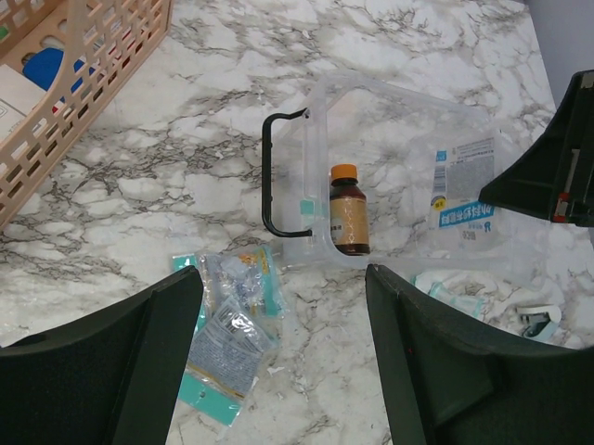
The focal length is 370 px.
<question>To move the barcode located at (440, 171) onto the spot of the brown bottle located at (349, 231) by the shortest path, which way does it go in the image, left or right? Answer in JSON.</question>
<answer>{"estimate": "left"}</answer>
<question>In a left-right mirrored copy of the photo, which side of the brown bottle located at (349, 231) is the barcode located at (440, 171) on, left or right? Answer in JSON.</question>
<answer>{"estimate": "left"}</answer>
